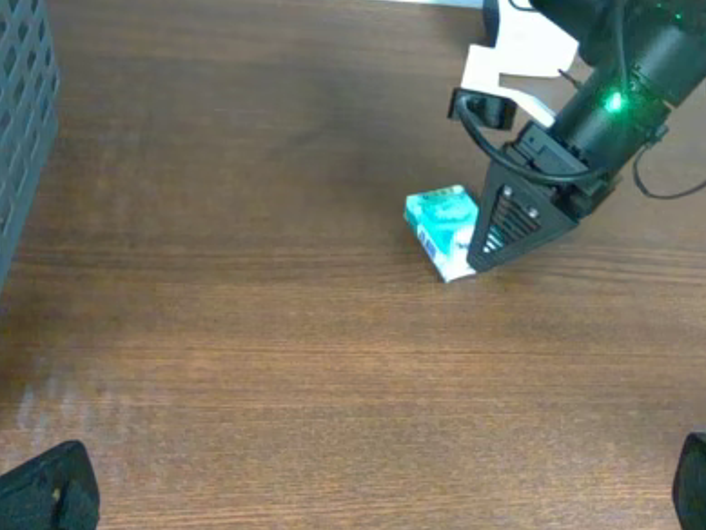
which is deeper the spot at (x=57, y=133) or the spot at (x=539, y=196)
spot at (x=57, y=133)

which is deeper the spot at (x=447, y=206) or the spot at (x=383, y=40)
spot at (x=383, y=40)

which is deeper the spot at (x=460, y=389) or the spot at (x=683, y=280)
spot at (x=683, y=280)

